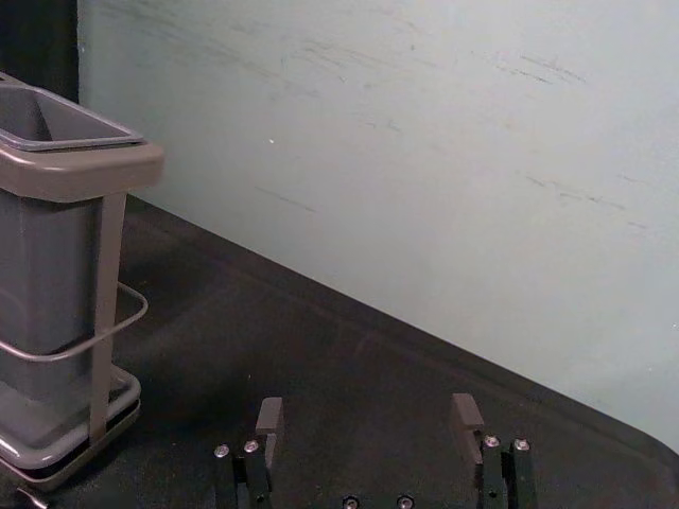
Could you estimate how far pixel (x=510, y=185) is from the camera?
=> 24.8 in
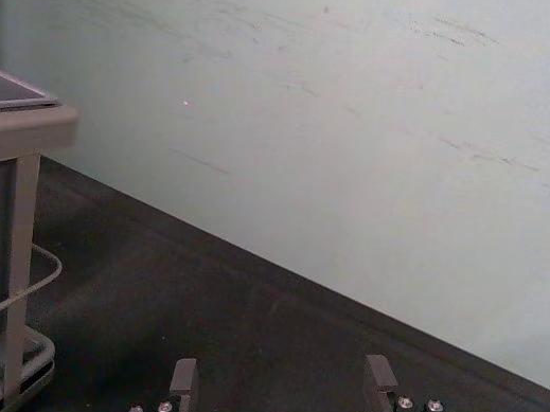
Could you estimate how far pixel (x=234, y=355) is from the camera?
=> 12.0 in
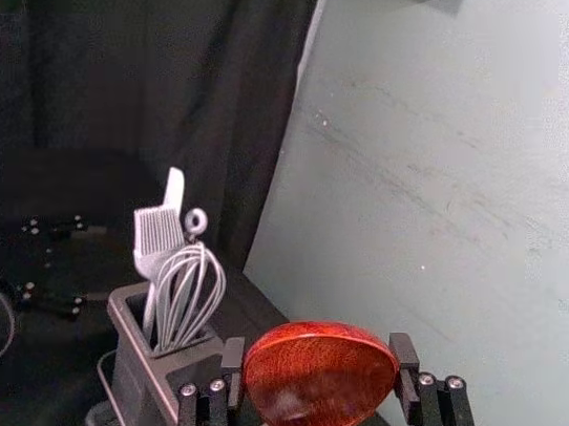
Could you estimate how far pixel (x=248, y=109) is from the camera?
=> 35.0 in
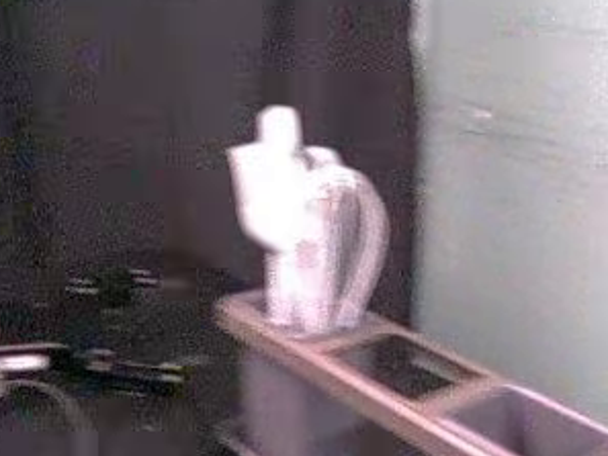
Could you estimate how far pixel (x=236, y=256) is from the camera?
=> 42.0 in
